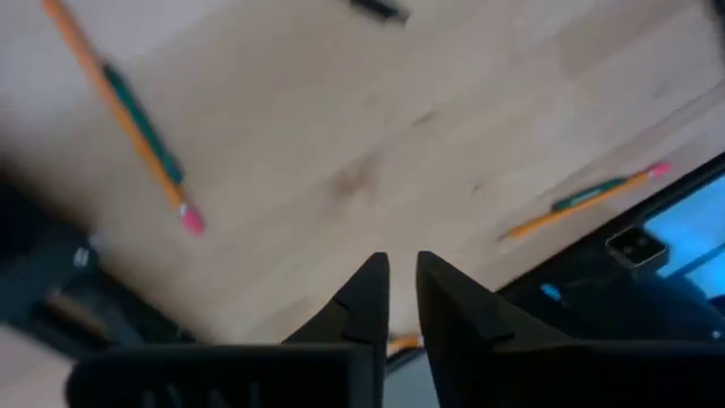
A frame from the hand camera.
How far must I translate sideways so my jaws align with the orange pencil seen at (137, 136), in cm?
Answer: 17.0 centimetres to the left.
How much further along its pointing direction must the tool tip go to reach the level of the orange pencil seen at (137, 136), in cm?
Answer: Still 15.9 centimetres.
